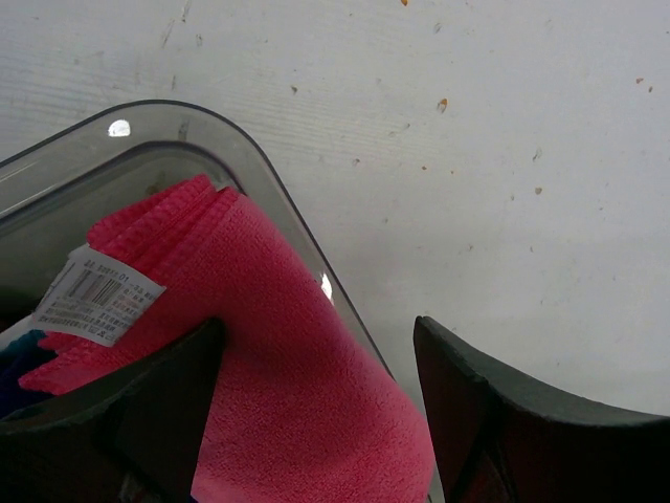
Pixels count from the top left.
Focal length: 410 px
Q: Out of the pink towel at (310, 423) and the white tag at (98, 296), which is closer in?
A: the white tag
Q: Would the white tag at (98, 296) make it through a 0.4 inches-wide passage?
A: no
